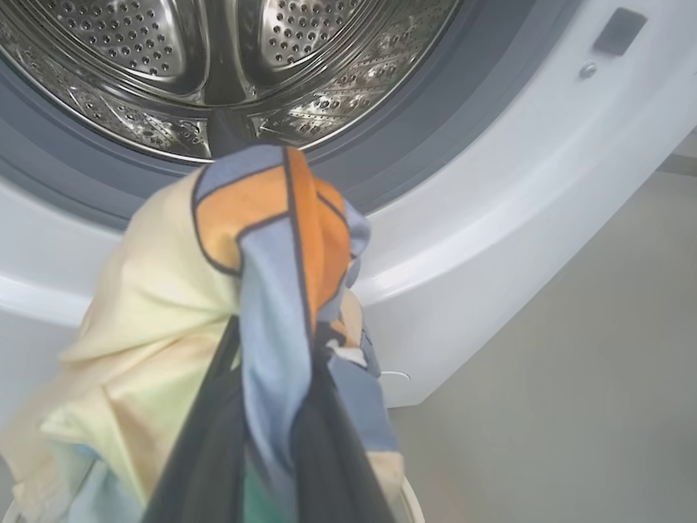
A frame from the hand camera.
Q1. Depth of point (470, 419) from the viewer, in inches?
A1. 22.7

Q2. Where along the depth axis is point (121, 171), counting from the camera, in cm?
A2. 22.1

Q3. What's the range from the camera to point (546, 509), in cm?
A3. 52.5

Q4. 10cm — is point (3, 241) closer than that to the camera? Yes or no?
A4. no

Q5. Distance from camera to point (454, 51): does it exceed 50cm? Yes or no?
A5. no

